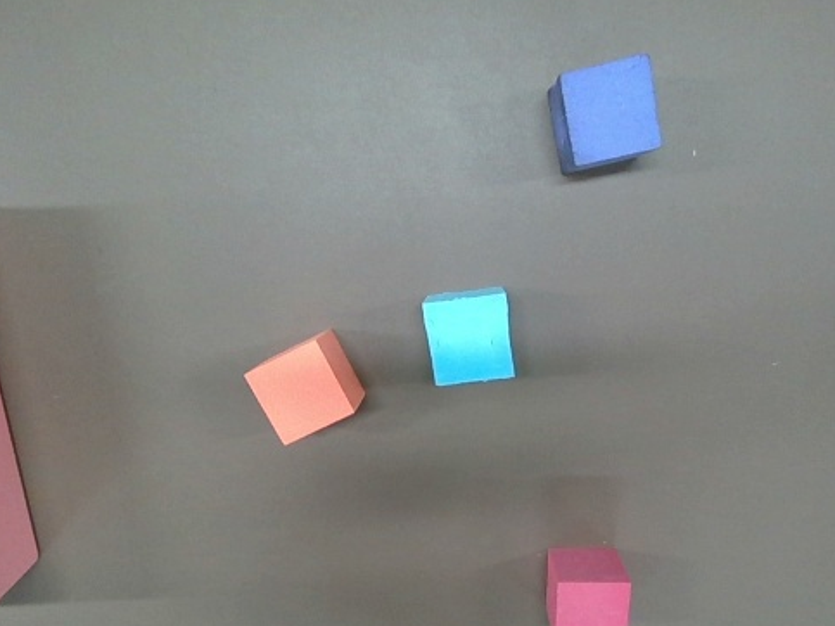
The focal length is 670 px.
Q: If this photo were turned upside down, would the blue block located at column 464, row 322 show up to the left or right of the resting block located at column 602, row 104?
(a) right
(b) left
A: a
Q: Which image direction, left or right, takes a centred tool toward the resting block located at column 602, row 104?
(a) right
(b) left
A: a
Q: Reading the image line by line, starting at the top like a page of text, which of the blue block located at column 464, row 322 or the resting block located at column 602, row 104 comes later?
(a) the resting block
(b) the blue block
A: b
